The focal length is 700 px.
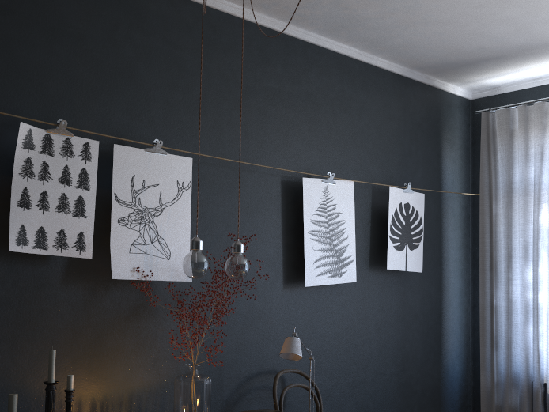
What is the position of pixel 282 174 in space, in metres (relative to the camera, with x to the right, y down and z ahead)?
(0.05, -0.19, 4.26)

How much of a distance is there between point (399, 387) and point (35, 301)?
2723mm

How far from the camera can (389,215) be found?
4747 millimetres

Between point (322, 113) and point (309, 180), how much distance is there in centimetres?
52

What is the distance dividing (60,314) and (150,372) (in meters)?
0.57

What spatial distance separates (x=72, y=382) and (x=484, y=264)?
3394 mm

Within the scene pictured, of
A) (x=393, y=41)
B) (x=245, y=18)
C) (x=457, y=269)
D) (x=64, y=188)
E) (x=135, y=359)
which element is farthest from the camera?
(x=457, y=269)

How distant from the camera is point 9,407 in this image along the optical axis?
9.15ft

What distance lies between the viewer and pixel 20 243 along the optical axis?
305 centimetres

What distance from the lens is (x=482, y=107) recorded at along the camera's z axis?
5.64 metres

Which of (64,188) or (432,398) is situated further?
(432,398)

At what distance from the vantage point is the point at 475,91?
567 centimetres

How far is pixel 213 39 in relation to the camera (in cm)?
398

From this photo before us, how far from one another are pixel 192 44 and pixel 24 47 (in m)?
0.95

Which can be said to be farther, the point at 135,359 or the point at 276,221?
the point at 276,221

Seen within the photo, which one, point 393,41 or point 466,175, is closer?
point 393,41

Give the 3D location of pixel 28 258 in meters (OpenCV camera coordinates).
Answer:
(-1.10, 0.23, 3.18)

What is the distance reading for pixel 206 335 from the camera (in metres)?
3.79

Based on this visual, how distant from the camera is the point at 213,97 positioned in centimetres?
394

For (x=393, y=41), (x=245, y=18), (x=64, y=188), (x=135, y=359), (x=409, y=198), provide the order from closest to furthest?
(x=64, y=188)
(x=135, y=359)
(x=245, y=18)
(x=393, y=41)
(x=409, y=198)

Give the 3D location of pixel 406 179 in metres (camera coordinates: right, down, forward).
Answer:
(0.96, -0.20, 5.07)

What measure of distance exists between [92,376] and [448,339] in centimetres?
296

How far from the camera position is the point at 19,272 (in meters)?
3.14
